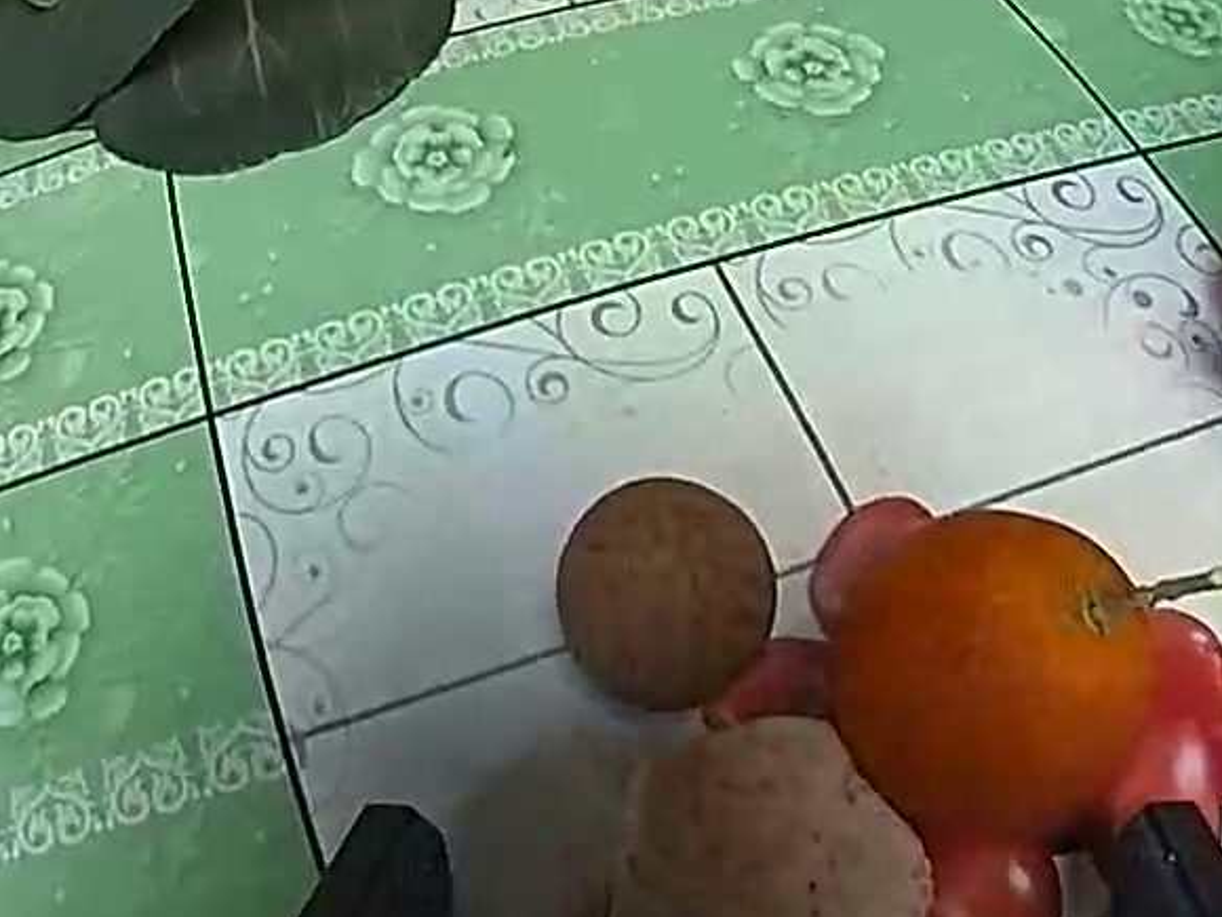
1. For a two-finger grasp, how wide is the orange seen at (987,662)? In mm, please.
29 mm
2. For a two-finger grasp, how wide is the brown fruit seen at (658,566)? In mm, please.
21 mm
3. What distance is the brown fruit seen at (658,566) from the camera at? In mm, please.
122 mm
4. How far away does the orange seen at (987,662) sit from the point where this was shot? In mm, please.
108 mm
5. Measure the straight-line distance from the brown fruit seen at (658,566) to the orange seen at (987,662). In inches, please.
1.3 in
